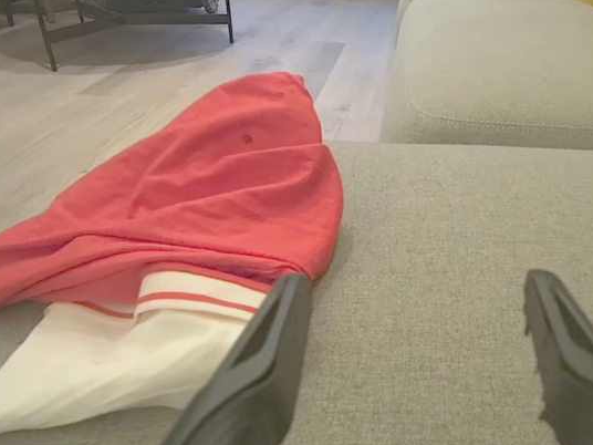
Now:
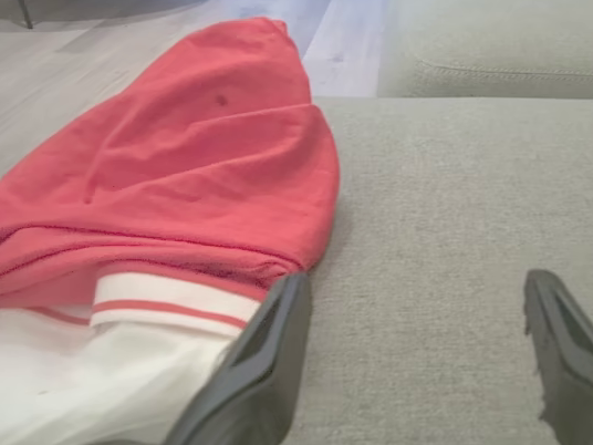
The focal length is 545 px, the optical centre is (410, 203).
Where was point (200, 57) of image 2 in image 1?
[231, 102]
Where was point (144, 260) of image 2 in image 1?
[183, 262]
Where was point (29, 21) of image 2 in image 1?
[54, 64]
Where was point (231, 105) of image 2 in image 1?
[255, 142]
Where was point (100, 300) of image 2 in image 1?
[145, 293]
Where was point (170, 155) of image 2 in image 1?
[203, 181]
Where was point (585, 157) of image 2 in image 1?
[557, 197]
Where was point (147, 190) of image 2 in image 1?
[184, 209]
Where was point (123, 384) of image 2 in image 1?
[163, 356]
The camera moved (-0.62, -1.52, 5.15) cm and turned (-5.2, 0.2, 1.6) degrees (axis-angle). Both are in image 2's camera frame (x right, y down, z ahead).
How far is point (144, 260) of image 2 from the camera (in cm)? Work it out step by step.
Match in image 1: (183, 262)
Lens distortion: small
With the camera's turn undone = (183, 262) rotated by (5.2, -0.2, -1.6) degrees = (183, 219)
Shift in y = 219 - 260 = -41 px
Pixels from centre = 219 - 203 = 16 px
Depth = (focal length * move down - pixels from centre * move ahead) / shift = (545 * (-1.52) - 16 * 5.15) / (-41) = (-828.4 - 82.4) / (-41) = -910.8 / (-41) = 22.2 cm
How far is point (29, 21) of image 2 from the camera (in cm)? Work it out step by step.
Match in image 1: (54, 64)
Lens distortion: too large to triangulate
Depth ≈ 168.1 cm
